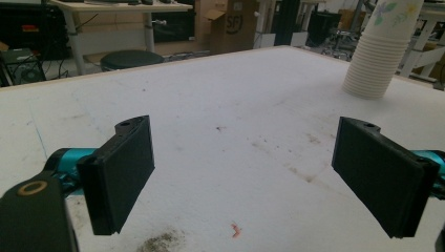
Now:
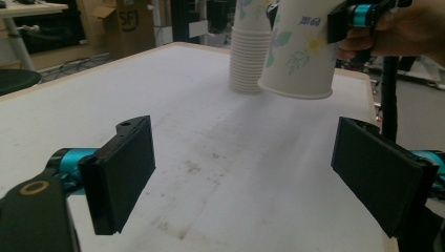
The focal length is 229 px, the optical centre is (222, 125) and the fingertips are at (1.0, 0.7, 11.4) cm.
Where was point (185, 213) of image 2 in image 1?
[310, 167]
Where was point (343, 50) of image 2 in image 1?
out of view
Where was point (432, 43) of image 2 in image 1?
out of view
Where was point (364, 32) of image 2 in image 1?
out of view
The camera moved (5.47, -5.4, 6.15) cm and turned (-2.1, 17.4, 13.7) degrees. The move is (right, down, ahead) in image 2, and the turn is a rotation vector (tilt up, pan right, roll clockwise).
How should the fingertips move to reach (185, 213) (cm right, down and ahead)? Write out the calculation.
Match in image 1: (310, 167)
Lens distortion: small
With the camera's turn undone = (310, 167) rotated by (2.1, -17.4, -13.7) degrees = (243, 143)
Disparity in y = 143 - 213 = -70 px
Pixels from centre = 143 - 125 = 18 px
Depth = (focal length * move down - pixels from centre * move ahead) / disparity = (229 * (-5.4) - 18 * 6.15) / (-70) = (-1236.6 - 110.7) / (-70) = -1347.3 / (-70) = 19.2 cm
Right of the camera = (x - centre x) * depth / focal length = (185 - 222) * 19.2 / 229 = -3.1 cm
Down from the camera = (y - centre y) * depth / focal length = (213 - 125) * 19.2 / 229 = 7.4 cm
Offset = (right, down, depth) - fingertips = (-3.1, 7.4, 19.2) - (1.0, 0.7, 11.4) = (-4.1, 6.7, 7.8) cm
If I closed now, would that point be between the fingertips? no
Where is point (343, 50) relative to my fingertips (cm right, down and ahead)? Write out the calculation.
Match in image 1: out of view, so can't triangulate
Depth ≈ 26.1 cm
Right of the camera ≈ 14.0 cm
Down from the camera ≈ -8.6 cm
Offset = (right, down, depth) - fingertips = (14.0, -8.6, 26.1) - (1.0, 0.7, 11.4) = (13.0, -9.3, 14.7) cm
If I closed now, would that point be between the fingertips? no
